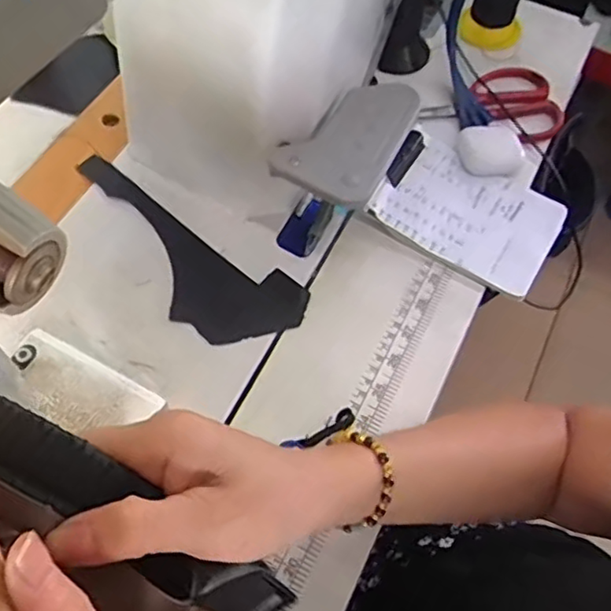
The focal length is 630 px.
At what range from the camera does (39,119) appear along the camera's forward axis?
0.578 m

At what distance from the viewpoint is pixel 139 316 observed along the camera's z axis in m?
0.441

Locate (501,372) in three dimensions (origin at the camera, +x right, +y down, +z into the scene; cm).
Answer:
(48.7, 16.8, 156.6)

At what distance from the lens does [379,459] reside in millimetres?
294

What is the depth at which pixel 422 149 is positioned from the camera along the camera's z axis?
54.1 cm

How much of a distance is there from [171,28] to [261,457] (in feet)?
0.821

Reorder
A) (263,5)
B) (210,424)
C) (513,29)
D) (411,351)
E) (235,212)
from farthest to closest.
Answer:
(513,29), (235,212), (411,351), (263,5), (210,424)

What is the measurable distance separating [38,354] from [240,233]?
0.569 ft

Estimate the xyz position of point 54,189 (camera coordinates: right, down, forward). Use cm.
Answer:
(-19.6, -9.1, 49.1)

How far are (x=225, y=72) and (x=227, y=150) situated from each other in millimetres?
68

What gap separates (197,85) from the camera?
0.387 metres

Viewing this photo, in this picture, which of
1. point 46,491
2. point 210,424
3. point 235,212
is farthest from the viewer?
point 235,212

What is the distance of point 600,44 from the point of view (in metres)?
0.757

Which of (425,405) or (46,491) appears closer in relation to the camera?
(46,491)

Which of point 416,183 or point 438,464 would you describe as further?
point 416,183

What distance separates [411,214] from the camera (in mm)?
510

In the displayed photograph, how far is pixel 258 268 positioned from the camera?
1.575 feet

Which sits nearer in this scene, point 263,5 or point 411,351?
point 263,5

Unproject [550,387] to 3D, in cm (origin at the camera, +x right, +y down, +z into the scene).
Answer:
(61.1, 20.5, 156.5)

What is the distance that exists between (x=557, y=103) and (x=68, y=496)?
56.2cm

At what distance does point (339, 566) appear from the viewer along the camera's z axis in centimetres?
39.0

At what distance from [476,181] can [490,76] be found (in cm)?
13.8

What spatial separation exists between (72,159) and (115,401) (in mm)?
201
